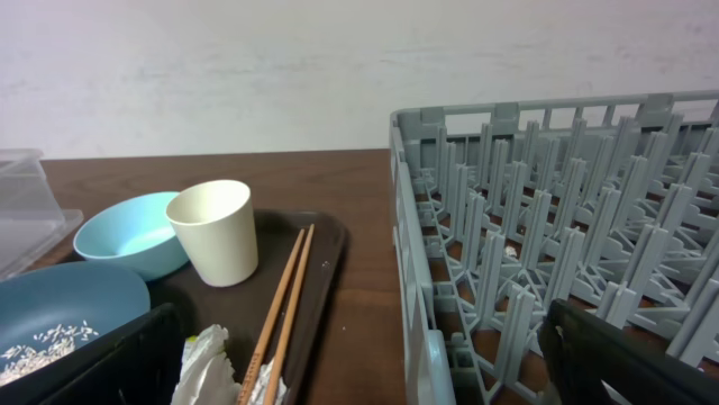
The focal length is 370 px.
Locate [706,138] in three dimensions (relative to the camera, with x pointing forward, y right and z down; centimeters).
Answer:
(42.3, 40.9, -7.2)

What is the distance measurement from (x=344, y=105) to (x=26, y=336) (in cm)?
46.6

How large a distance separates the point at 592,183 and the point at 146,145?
2.302 feet

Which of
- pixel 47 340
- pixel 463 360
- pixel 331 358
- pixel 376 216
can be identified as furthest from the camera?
pixel 376 216

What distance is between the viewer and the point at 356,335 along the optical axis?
0.967 feet

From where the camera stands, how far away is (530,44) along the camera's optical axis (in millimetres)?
515

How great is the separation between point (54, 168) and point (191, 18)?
38.6 cm

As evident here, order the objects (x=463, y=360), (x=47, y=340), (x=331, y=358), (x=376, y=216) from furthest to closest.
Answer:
(x=376, y=216) > (x=47, y=340) > (x=331, y=358) > (x=463, y=360)

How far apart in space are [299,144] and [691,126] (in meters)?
0.533

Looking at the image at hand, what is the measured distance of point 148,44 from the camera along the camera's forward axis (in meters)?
0.569

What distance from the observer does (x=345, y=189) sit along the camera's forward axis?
0.507 metres

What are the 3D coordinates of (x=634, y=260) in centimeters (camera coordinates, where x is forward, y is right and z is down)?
(25.5, 19.6, 4.2)

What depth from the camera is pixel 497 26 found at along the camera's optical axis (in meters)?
0.509

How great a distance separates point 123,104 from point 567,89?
0.722 metres

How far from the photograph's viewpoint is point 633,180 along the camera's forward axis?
327 mm

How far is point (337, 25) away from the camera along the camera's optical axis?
529 mm

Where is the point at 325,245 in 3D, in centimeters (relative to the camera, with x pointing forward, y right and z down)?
(39.5, -3.3, 4.8)

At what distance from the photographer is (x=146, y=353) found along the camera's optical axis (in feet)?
0.262

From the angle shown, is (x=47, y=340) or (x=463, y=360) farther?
(x=47, y=340)

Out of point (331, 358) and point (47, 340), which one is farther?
point (47, 340)

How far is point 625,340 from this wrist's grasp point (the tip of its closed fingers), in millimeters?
58

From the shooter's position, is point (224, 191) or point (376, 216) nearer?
point (224, 191)

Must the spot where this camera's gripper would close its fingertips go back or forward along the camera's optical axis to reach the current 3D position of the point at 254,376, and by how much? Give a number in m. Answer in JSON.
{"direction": "forward", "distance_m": 0.165}

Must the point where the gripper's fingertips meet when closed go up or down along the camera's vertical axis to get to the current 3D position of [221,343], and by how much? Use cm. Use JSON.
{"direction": "down", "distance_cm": 6.8}

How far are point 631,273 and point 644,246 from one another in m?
0.027

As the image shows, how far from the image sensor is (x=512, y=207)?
0.363m

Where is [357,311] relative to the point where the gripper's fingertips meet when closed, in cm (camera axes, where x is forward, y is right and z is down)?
(22.2, 0.2, 6.1)
